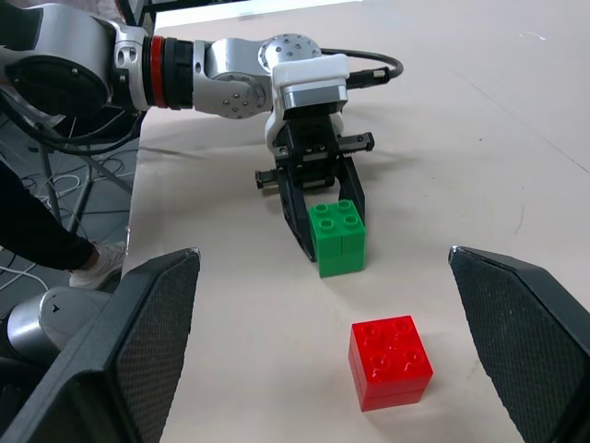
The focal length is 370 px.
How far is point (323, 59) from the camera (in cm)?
22.0
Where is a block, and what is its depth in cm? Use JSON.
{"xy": [338, 233], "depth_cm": 21.9}
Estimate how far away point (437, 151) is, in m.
0.333
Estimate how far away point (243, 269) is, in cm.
25.5
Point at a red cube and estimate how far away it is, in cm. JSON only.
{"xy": [392, 369], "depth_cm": 16.2}
